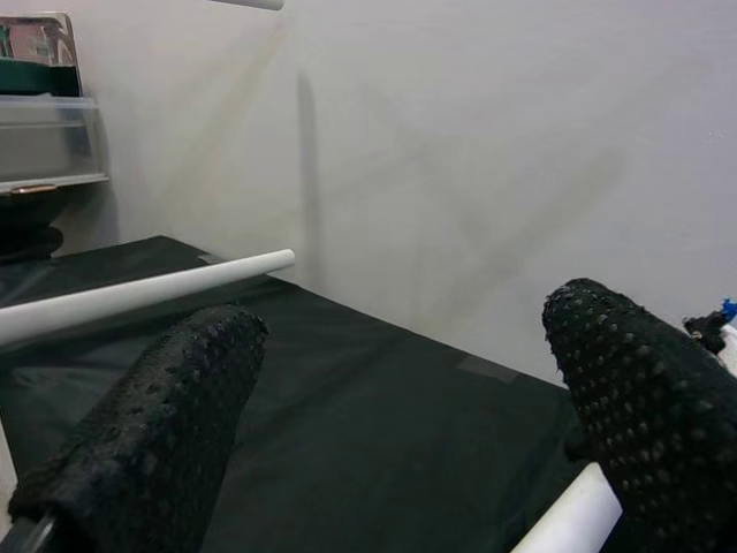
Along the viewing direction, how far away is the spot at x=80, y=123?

Looks like 90.3 cm.

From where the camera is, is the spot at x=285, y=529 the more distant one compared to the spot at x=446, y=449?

no

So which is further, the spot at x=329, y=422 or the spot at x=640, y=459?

The spot at x=329, y=422, by depth.

